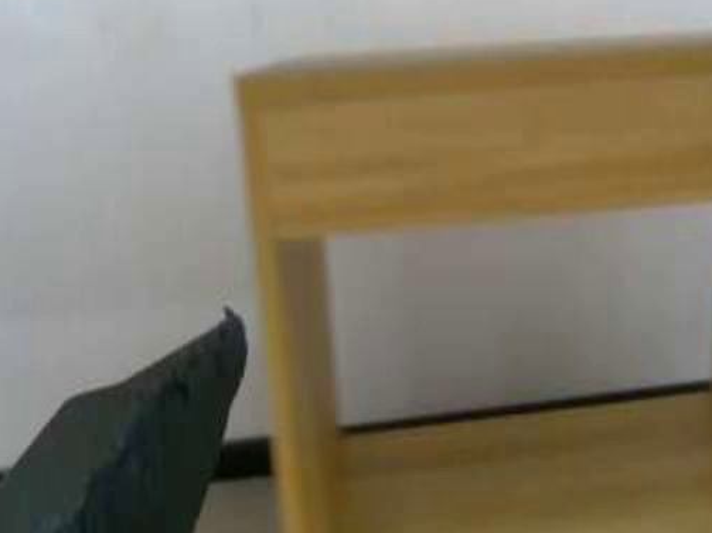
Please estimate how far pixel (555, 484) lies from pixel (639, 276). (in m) approx. 0.336 m
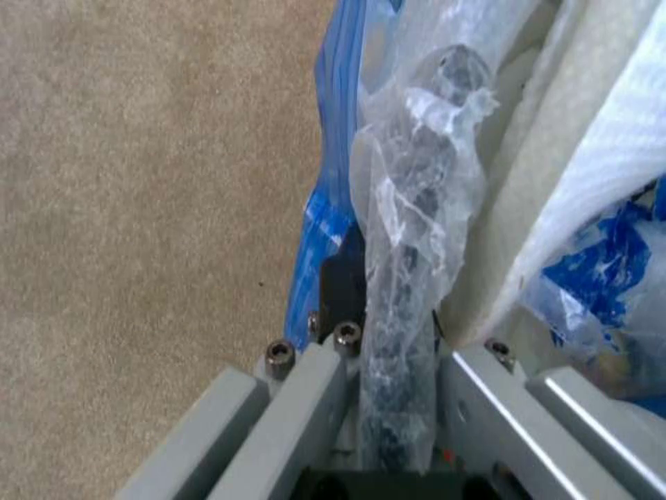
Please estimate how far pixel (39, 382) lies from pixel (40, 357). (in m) approx. 0.018 m
